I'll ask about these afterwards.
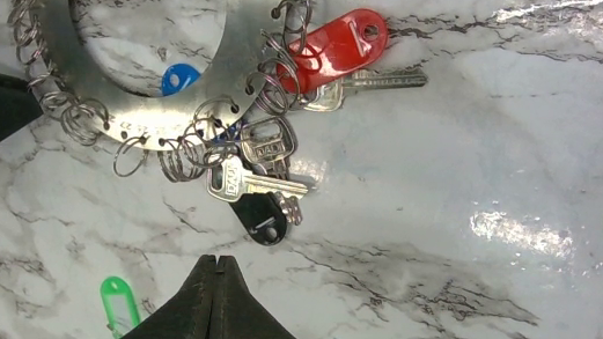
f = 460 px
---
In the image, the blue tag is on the left.
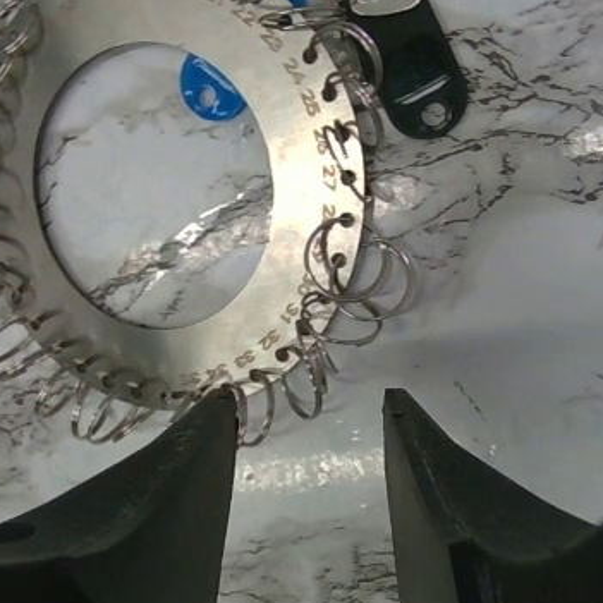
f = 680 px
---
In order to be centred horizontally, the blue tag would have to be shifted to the right.
